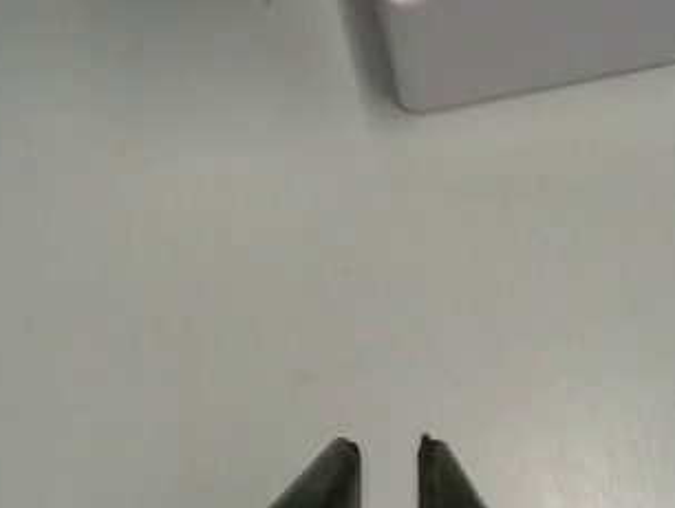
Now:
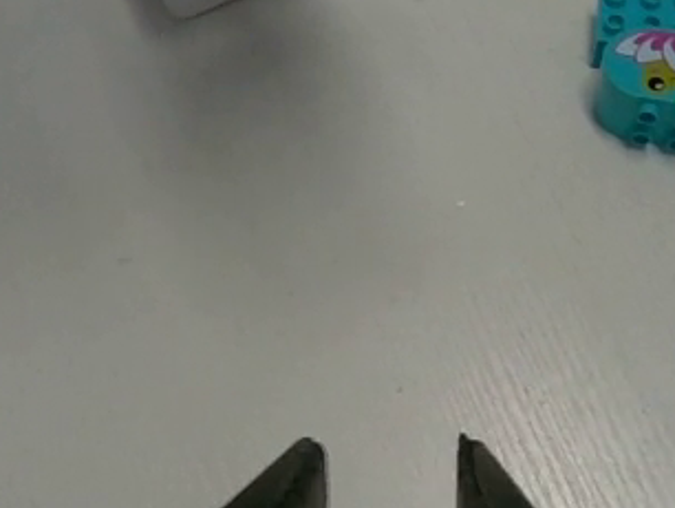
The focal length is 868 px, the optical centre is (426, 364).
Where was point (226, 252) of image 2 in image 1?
[412, 393]
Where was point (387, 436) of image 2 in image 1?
out of view
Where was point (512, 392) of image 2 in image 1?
out of view
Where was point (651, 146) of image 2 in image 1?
out of view
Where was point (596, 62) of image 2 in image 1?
out of view
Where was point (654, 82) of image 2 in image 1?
out of view
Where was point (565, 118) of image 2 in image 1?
out of view
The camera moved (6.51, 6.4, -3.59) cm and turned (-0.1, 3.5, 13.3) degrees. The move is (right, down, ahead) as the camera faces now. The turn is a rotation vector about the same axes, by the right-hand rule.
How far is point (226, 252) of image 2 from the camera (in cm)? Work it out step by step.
In image 1: (412, 393)
Lens distortion: small
Corrected for the turn = (412, 393) rotated by (0.1, -3.5, -13.3) degrees = (366, 400)
Parallax in y = 400 − 252 = 148 px
Pixels from centre = 400 − 364 = 36 px
Depth = (focal length × move down − pixels from centre × move ahead) ÷ parallax = (868 × 6.4 − 36 × (-3.59)) ÷ 148 = (5555.2 − (-129.24)) ÷ 148 = 5684.44 ÷ 148 = 38.4 cm
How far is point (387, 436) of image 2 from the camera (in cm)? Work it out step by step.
In image 1: out of view, so can't triangulate
Depth by eye ≈ 35.1 cm
